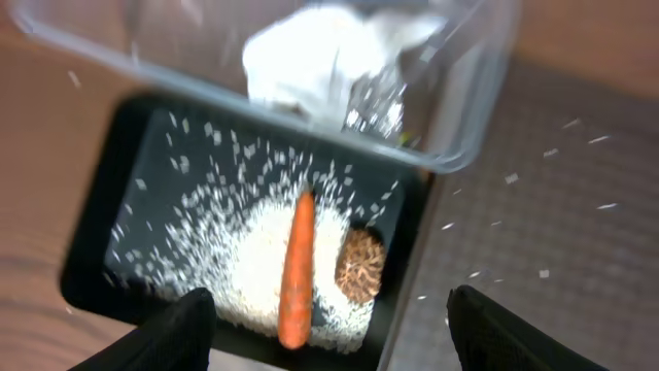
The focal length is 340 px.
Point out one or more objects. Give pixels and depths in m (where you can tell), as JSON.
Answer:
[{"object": "crumpled white napkin", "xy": [308, 52], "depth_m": 0.287}, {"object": "clear tub", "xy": [452, 113]}, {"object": "orange carrot", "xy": [296, 269], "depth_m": 0.291}]

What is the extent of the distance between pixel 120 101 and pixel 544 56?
1.287 ft

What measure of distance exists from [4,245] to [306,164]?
28.7 cm

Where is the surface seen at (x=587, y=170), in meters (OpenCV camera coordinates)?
(0.245, -0.015, 0.319)

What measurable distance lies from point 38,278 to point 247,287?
0.630 ft

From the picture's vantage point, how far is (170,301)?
0.999 ft

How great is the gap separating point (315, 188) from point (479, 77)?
162 mm

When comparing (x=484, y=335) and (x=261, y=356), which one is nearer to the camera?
(x=484, y=335)

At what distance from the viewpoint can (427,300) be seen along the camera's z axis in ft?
1.016

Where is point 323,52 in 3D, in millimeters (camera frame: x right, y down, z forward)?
(-8, -115, 286)

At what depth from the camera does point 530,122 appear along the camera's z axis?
0.319 metres

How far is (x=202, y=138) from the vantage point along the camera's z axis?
0.310m

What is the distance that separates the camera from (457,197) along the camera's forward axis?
314mm

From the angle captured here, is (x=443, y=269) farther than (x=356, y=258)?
Yes

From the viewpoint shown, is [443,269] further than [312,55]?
Yes

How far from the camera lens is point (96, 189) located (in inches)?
11.13

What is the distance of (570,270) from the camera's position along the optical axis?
31.4cm

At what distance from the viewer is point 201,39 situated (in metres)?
0.315
